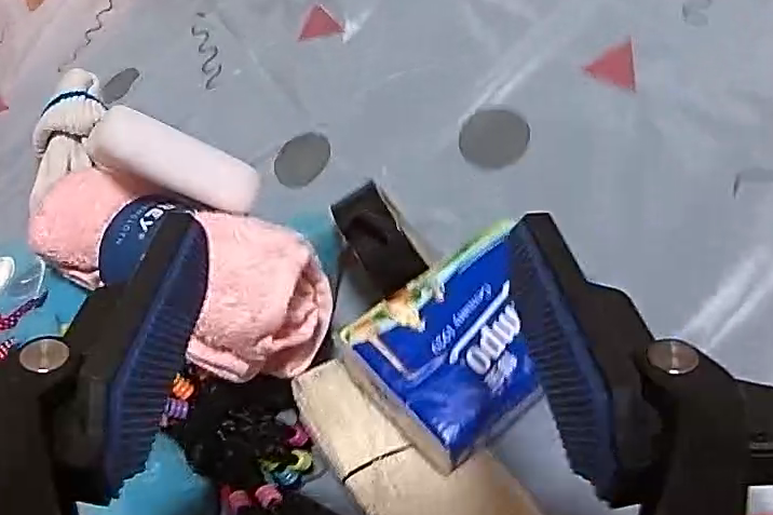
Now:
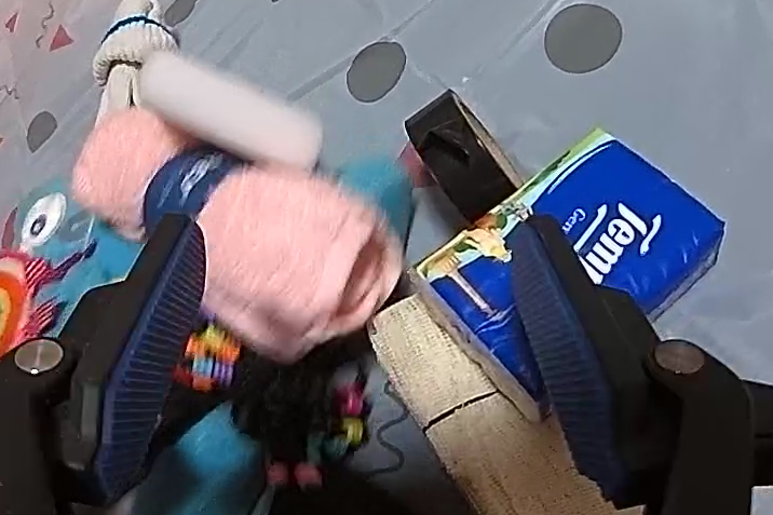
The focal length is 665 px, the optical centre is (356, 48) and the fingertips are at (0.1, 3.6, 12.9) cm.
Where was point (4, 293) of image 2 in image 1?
out of view
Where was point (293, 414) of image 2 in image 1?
[246, 445]
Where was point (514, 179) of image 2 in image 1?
[427, 260]
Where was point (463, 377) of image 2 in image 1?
[379, 432]
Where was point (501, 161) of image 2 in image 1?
[416, 244]
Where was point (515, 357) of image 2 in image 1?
[431, 410]
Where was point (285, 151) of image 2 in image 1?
[236, 202]
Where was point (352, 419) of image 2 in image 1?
[300, 450]
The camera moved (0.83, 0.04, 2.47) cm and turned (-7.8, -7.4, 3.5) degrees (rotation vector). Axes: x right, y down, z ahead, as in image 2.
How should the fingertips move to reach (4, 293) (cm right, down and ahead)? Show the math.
Match in image 1: out of view, so can't triangulate
Estimated depth ≈ 23.5 cm
Right of the camera ≈ -14.6 cm
Down from the camera ≈ 10.2 cm
Offset = (right, down, depth) − fingertips = (-14.6, 10.2, 23.5) − (0.1, 3.6, 12.9) = (-14.7, 6.6, 10.6) cm
If I closed now, would that point be between the fingertips? no
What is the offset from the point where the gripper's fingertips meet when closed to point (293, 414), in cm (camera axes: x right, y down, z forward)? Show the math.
Match in image 1: (246, 445)
Lens distortion: too large to triangulate
Estimated depth ≈ 18.0 cm
Right of the camera ≈ -1.9 cm
Down from the camera ≈ 11.1 cm
Offset = (right, down, depth) − fingertips = (-1.9, 11.1, 18.0) − (0.1, 3.6, 12.9) = (-2.0, 7.5, 5.1) cm
If I closed now, would that point be between the fingertips? no
